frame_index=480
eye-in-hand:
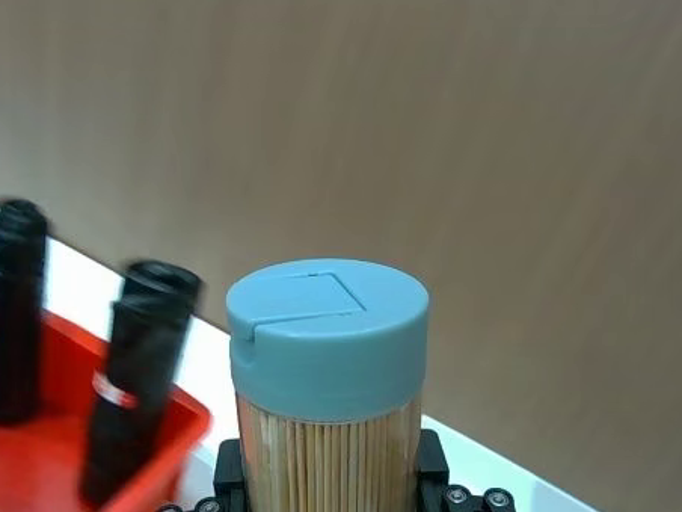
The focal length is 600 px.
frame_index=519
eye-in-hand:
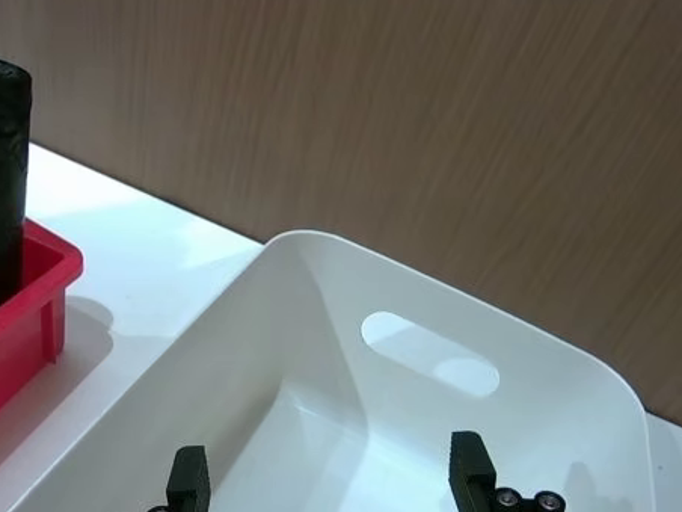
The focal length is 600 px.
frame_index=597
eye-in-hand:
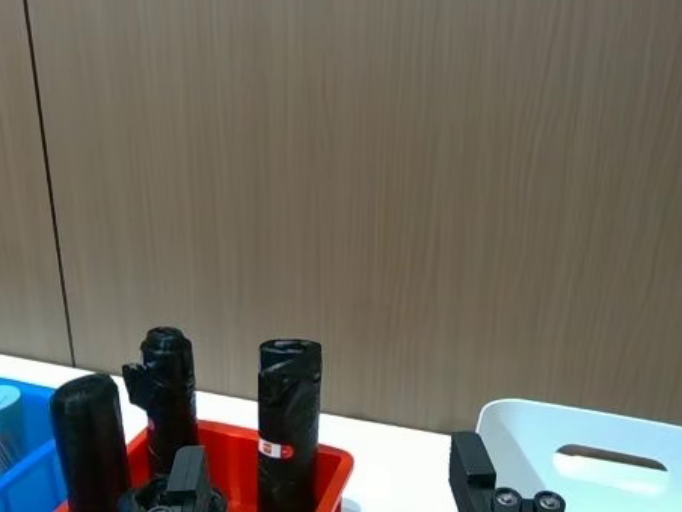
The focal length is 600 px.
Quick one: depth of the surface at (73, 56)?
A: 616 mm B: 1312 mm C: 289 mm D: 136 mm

A

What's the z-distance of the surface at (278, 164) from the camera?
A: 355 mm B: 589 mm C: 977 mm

B

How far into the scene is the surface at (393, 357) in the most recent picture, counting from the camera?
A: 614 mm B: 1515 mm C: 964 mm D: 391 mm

A

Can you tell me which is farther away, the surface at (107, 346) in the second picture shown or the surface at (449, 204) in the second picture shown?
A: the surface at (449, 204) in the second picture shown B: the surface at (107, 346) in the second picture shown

A

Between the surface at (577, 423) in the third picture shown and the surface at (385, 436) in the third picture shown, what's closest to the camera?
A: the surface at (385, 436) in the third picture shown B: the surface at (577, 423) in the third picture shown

B

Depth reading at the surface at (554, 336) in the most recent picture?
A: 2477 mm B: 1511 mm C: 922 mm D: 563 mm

D

